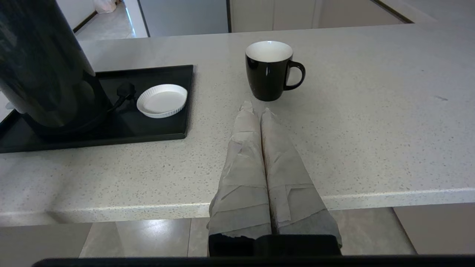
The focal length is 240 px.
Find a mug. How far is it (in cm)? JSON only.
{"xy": [269, 63], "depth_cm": 41.2}
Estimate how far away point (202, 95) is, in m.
0.502
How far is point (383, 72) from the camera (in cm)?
55.3
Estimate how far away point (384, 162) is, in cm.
37.6
